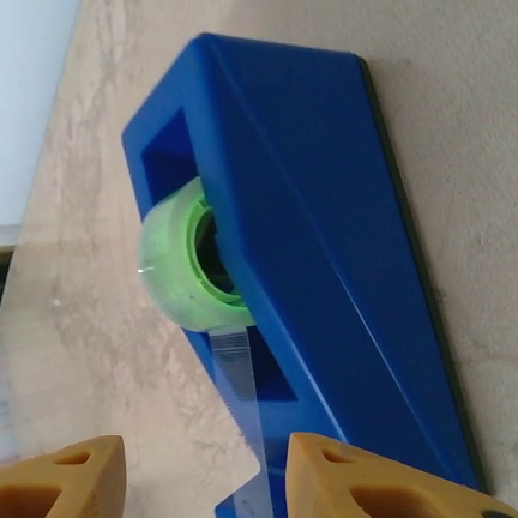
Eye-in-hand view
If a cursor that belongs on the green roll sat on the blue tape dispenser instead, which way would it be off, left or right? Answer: right
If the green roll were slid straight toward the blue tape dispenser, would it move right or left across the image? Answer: right
